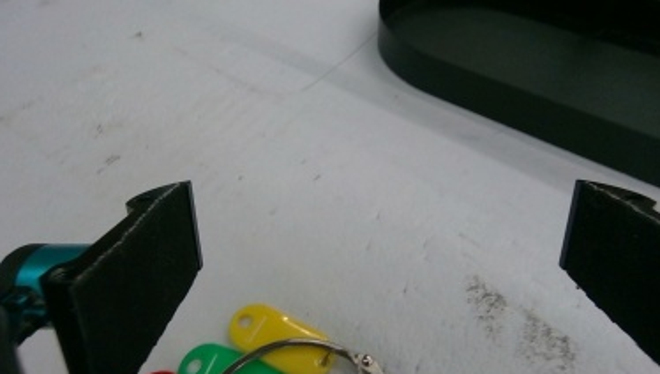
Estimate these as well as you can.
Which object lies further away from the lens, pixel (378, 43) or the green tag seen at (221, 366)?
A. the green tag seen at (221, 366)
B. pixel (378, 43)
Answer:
B
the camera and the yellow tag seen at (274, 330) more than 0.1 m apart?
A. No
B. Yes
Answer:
B
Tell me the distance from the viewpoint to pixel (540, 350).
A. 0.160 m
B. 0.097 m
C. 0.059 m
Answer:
A
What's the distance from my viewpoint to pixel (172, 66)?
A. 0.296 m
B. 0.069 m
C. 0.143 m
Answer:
A
